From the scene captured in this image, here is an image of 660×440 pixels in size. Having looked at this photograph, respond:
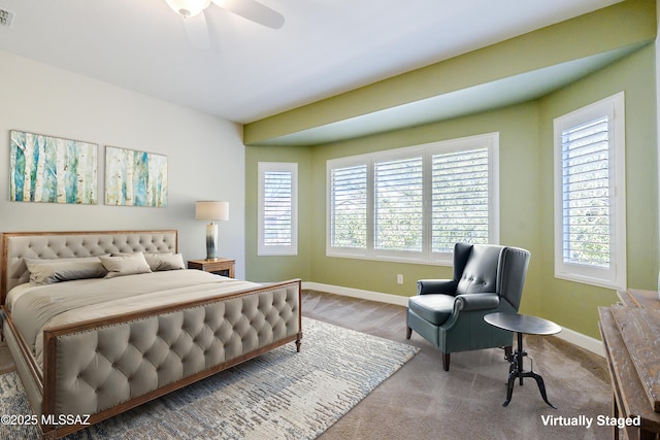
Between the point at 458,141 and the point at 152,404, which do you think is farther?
the point at 458,141

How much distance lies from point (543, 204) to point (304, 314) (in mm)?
3187

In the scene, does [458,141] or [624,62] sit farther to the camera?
[458,141]

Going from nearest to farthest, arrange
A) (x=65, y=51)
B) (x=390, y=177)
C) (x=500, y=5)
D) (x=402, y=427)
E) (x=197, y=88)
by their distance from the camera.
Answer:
(x=402, y=427), (x=500, y=5), (x=65, y=51), (x=197, y=88), (x=390, y=177)

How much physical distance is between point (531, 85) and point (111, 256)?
16.2ft

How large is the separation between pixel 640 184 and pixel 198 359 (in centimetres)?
369

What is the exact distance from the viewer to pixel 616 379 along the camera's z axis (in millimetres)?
1011

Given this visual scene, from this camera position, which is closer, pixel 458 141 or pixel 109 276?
pixel 109 276

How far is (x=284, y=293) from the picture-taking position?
9.12 feet

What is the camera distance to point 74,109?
3.58 metres

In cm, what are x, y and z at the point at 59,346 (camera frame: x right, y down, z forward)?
(-136, 64, 155)

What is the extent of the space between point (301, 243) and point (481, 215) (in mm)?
3005

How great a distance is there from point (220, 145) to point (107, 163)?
1657mm

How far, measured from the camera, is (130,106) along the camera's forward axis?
4.04 meters

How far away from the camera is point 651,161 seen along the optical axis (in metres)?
2.45

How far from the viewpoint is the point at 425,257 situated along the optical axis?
4.35 m

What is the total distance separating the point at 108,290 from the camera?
2582 millimetres

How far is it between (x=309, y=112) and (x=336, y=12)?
199 centimetres

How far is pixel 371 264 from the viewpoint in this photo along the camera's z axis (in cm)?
493

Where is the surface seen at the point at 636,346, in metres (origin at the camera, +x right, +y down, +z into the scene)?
(1.07, 0.44, 1.08)

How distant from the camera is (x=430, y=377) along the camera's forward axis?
8.02 feet

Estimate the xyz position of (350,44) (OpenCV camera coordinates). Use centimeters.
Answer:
(19, -169, 297)

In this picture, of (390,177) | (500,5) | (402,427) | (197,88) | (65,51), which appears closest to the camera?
(402,427)
